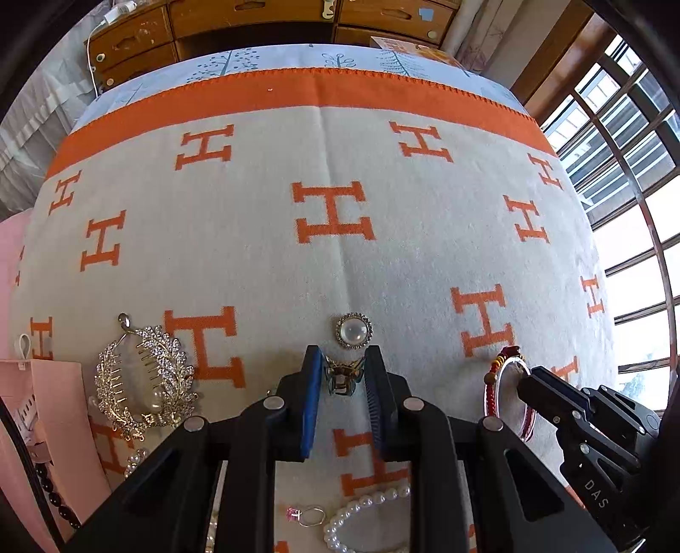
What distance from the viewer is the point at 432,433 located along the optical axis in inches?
2.52

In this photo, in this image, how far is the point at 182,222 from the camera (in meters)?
0.142

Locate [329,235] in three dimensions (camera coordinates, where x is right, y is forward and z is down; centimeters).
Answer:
(-0.5, 15.1, -3.1)

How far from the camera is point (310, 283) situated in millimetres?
143

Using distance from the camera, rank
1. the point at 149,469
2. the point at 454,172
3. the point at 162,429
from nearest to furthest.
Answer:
1. the point at 149,469
2. the point at 162,429
3. the point at 454,172

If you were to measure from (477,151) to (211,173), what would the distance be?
0.225 meters

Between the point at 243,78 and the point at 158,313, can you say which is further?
the point at 243,78

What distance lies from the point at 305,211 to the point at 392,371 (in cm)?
10.6

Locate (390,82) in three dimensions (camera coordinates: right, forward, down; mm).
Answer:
(54, 206, -214)

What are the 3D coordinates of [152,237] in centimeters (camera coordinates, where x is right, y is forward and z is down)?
(-12.2, 13.7, -3.4)

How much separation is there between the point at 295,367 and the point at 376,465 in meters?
0.073

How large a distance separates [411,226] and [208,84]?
0.810 feet

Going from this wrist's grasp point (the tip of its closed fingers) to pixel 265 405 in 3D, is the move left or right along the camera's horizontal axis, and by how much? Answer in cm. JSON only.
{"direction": "left", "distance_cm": 2.4}

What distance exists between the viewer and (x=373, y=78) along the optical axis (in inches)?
8.03

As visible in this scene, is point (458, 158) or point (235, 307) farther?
point (458, 158)

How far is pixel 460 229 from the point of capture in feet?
0.544

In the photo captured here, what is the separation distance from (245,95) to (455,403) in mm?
290

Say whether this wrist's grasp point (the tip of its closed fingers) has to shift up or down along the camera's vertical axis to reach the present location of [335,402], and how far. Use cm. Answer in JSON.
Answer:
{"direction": "down", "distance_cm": 2.5}

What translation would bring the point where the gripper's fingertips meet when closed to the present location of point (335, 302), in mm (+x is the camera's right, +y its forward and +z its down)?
(-1, 12, -28)

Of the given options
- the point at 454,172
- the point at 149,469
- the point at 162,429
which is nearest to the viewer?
the point at 149,469

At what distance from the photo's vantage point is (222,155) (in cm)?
15.8

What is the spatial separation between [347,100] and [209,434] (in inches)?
9.78

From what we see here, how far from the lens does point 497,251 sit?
0.545 feet

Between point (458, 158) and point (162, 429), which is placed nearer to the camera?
point (162, 429)

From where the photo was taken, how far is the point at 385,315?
14.4 cm

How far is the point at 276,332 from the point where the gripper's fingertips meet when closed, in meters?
0.035

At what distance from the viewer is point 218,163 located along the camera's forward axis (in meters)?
0.156
